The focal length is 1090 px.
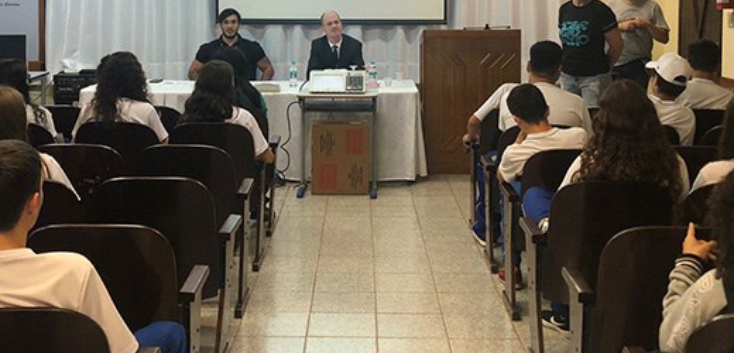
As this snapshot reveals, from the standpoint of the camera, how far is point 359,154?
757 cm

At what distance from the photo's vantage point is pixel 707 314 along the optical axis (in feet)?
7.45

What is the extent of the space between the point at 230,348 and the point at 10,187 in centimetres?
216

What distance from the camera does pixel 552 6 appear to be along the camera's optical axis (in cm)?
926

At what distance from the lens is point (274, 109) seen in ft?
25.9

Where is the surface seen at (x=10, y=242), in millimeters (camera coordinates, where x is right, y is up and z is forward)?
(-770, -142, 2334)

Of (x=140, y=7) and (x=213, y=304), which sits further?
(x=140, y=7)

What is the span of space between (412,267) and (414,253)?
0.30 m

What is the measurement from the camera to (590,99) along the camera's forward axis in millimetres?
7191

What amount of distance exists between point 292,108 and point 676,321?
5.73m

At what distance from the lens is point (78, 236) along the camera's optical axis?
9.48ft

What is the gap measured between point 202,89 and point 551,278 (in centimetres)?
235

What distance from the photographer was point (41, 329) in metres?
2.11

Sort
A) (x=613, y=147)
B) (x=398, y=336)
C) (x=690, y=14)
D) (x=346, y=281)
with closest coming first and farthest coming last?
(x=613, y=147) < (x=398, y=336) < (x=346, y=281) < (x=690, y=14)

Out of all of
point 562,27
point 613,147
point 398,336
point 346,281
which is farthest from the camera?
point 562,27

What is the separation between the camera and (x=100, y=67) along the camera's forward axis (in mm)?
5277

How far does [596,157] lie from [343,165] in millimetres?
4058

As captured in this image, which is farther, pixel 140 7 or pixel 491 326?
pixel 140 7

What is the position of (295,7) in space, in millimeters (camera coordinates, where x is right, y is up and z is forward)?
(-597, 1412, 9062)

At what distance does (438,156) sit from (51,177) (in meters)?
4.94

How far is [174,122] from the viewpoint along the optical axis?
5.95 meters

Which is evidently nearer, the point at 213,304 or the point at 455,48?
the point at 213,304

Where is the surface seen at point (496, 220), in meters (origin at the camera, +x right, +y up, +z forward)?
(0.66, -0.23, 5.57)
